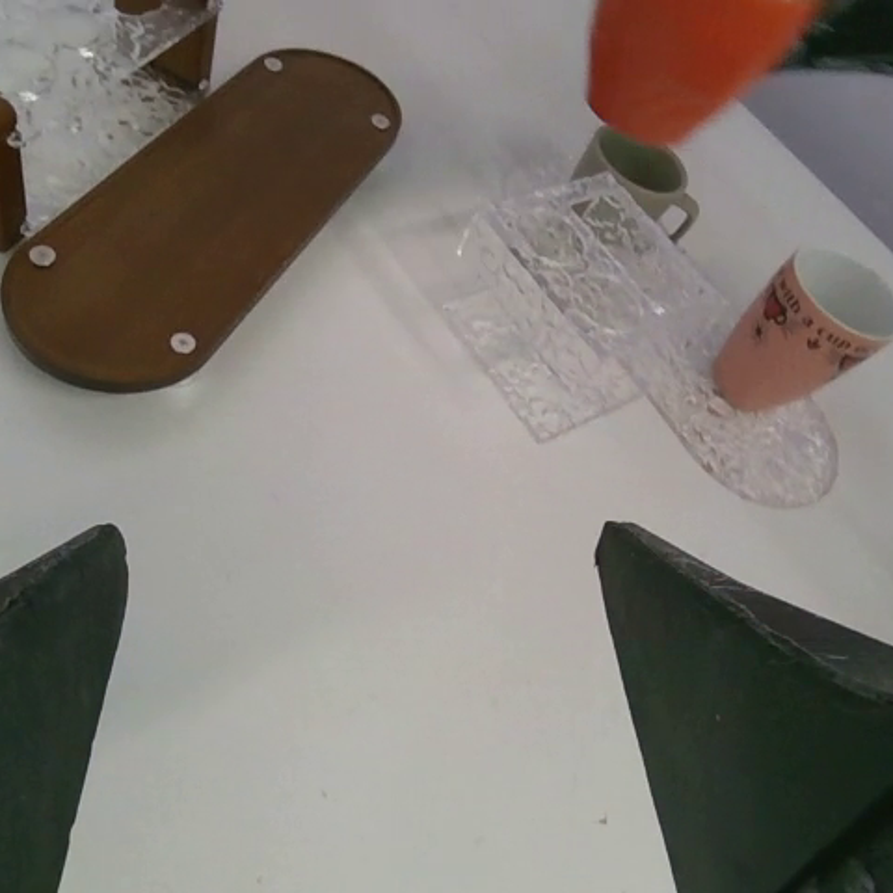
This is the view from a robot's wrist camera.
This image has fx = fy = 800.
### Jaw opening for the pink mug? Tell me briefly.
About 5.9 cm, judging by the image.

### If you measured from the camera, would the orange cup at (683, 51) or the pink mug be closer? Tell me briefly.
That would be the orange cup.

